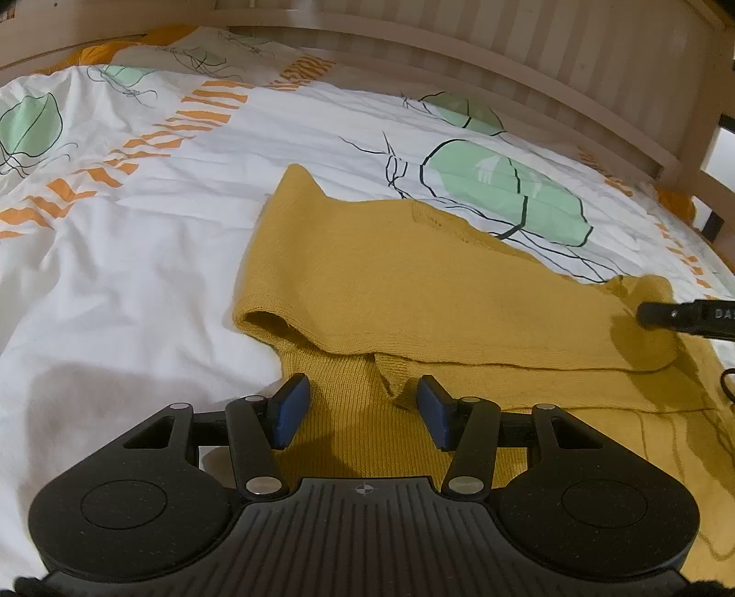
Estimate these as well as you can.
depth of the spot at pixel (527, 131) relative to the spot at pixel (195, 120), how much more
Around 39.8 cm, I think.
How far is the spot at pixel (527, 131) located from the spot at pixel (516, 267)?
Just about 79.8 cm.
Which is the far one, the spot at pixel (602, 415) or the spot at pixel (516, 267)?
My answer is the spot at pixel (516, 267).
